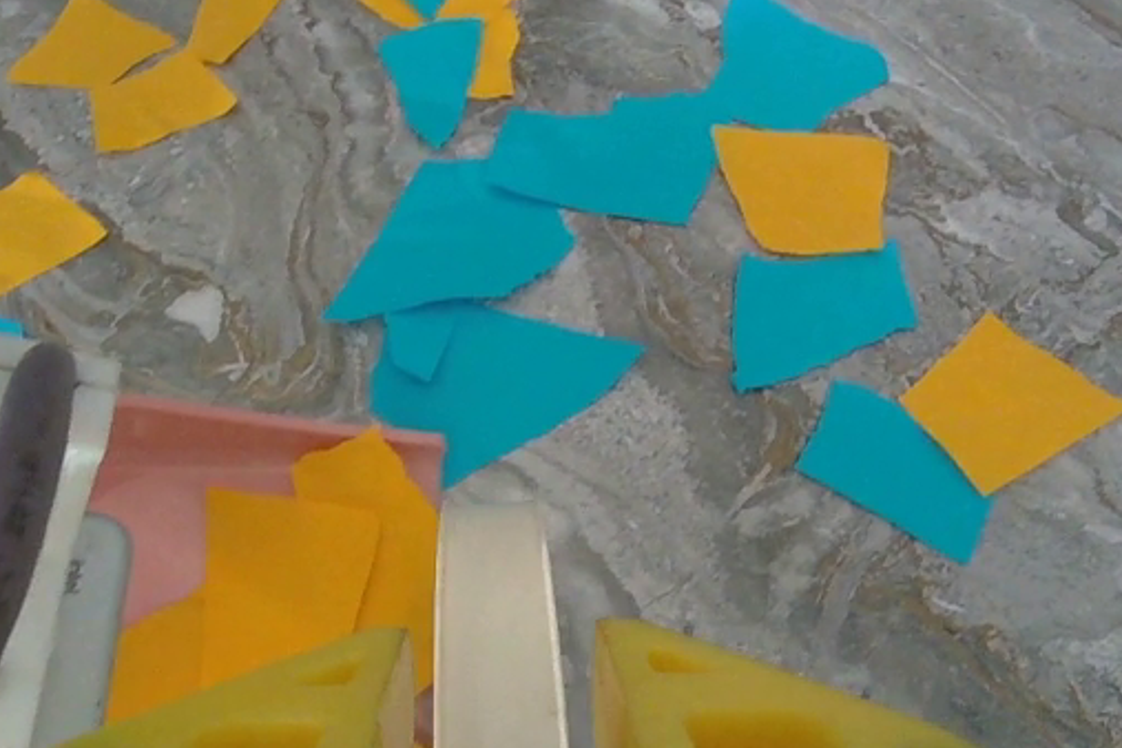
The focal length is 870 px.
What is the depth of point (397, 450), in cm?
26.7
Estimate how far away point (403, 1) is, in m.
0.36
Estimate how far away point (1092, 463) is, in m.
0.27
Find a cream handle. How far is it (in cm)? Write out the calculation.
Position in the image: (494, 614)
Edge pixels: (437, 640), (558, 640)
Size in the image = 558 - 437 = 121 px
Actual size ≈ 1.3 cm
Depth = focal length * actual size / size in the image = 870 * 1.3 / 121 = 9.3 cm
